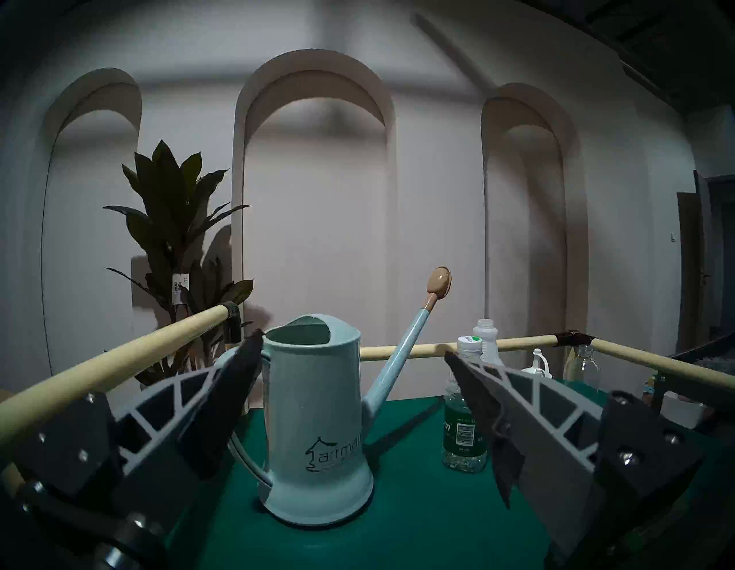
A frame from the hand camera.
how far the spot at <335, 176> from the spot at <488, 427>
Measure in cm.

157.6

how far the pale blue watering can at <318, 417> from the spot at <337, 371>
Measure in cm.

5.0

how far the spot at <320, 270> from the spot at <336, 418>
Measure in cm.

127.5

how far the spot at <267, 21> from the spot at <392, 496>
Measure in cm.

197.9

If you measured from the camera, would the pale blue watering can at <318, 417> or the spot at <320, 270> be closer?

pale blue watering can at <318, 417>

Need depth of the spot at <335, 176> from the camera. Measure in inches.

59.7

